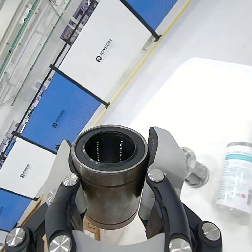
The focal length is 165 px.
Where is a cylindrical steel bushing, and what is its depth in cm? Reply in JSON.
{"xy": [109, 173], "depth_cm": 8.9}
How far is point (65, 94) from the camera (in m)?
2.820
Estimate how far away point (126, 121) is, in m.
2.205
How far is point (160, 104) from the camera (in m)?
0.488
